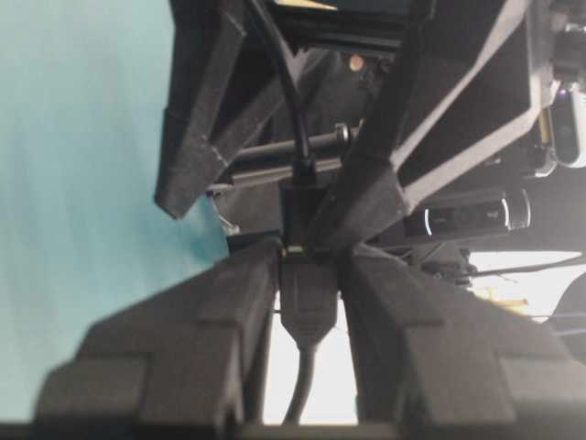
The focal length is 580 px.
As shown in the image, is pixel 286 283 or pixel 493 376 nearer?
pixel 493 376

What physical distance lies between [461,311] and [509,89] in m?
0.08

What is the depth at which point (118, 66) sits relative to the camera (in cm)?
40.0

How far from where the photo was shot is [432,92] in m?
0.12

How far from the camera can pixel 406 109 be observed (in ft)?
0.38

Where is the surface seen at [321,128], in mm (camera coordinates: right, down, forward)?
(64, -143, 946)

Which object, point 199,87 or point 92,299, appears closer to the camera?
point 199,87

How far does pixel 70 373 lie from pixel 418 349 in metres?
0.04

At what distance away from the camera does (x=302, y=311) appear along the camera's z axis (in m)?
0.16

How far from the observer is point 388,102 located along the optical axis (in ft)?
0.39

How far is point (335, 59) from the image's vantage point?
96.9 centimetres

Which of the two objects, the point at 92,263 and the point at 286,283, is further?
the point at 92,263

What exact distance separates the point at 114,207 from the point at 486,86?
10.81 inches

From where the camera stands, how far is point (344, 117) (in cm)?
93.9

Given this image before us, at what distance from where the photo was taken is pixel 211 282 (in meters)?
0.10

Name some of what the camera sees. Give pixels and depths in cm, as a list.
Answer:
- socket [307, 303]: 15.8 cm

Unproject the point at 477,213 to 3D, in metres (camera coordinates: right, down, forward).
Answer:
(0.151, -0.003, 0.450)
